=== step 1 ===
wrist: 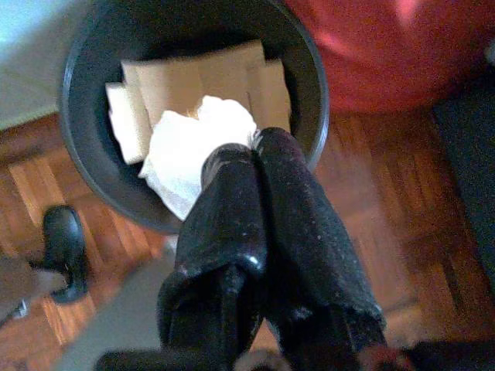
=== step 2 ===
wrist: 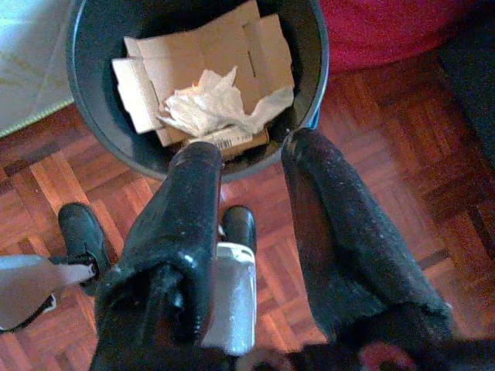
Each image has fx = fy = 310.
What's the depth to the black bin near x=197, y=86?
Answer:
~52.6 cm
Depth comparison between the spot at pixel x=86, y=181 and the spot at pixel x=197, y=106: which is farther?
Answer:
the spot at pixel x=86, y=181
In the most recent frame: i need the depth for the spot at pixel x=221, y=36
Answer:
~50.6 cm
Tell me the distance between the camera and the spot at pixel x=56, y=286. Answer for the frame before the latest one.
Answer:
~54.9 cm
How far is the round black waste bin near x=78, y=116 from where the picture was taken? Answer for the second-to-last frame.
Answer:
~36.4 cm
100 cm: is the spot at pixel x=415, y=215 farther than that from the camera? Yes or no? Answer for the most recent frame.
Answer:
no
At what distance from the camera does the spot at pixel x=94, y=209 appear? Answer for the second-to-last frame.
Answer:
~62.8 cm
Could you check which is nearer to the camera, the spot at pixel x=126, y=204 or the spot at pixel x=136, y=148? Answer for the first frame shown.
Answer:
the spot at pixel x=126, y=204
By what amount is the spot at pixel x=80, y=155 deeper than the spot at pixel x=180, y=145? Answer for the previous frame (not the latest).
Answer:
~23.7 cm
